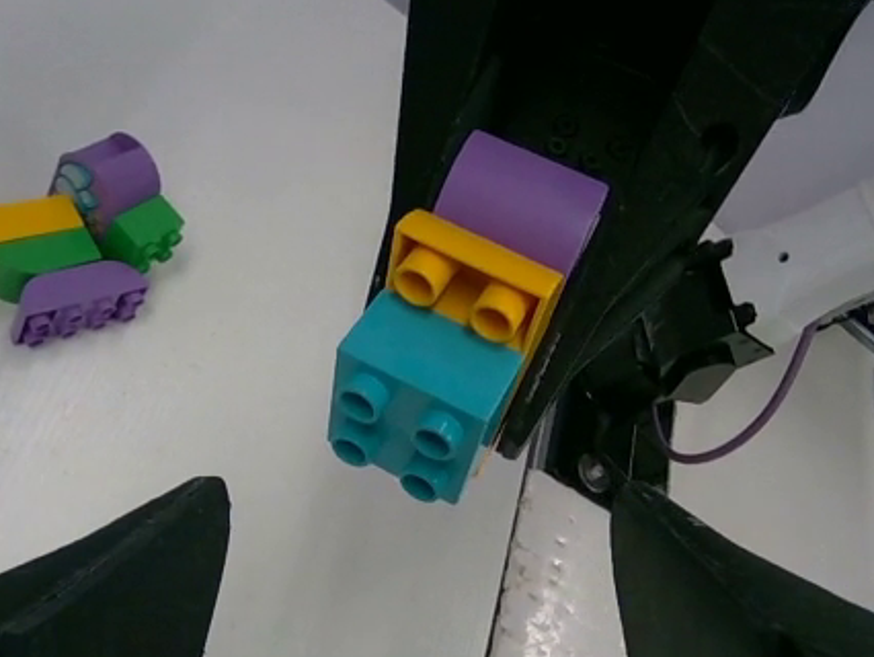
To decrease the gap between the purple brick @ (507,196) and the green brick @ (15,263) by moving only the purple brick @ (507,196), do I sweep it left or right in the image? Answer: Left.
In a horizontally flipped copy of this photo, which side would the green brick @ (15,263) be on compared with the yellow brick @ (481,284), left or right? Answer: Right.
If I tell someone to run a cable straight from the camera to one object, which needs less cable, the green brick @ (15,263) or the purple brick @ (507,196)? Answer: The purple brick.
